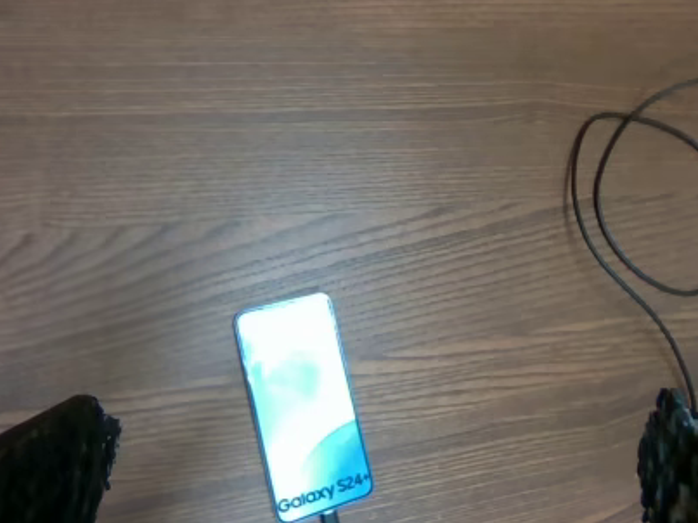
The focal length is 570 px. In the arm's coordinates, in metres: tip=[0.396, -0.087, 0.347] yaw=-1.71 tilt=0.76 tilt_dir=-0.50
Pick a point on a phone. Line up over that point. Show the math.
Phone: pixel (288, 338)
Going straight down, the gripper lands at: (230, 382)
Offset right in the picture ≈ 0.041 m
Offset up in the picture ≈ 0.034 m
Picture right, in the arm's axes = (cos(yaw), sin(yaw)) = (cos(-1.71), sin(-1.71)) = (-0.139, -0.990)
Picture up, in the arm's axes = (-sin(yaw), cos(yaw)) = (0.990, -0.139)
Move = offset right × picture right + offset up × picture up = 0.041 × (-0.139, -0.990) + 0.034 × (0.990, -0.139) = (0.028, -0.045) m
New position = tip + move = (0.396, -0.087) + (0.028, -0.045) = (0.424, -0.132) m
Distance to move = √(0.028² + (-0.045)²) = 0.053 m
Lined up already (within 0.02 m)? 0.053 ≥ 0.02, so no
